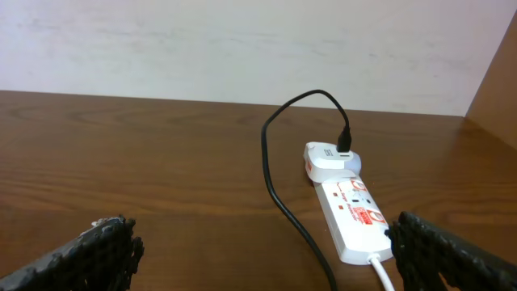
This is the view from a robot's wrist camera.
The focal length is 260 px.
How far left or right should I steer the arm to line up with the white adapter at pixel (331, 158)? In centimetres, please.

right 9.7

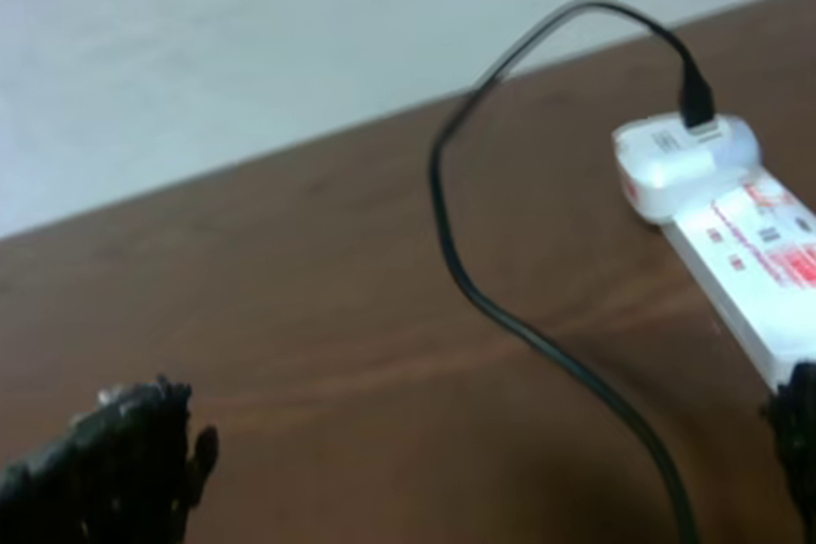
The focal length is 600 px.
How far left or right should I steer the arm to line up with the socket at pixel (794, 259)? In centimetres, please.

right 15.1

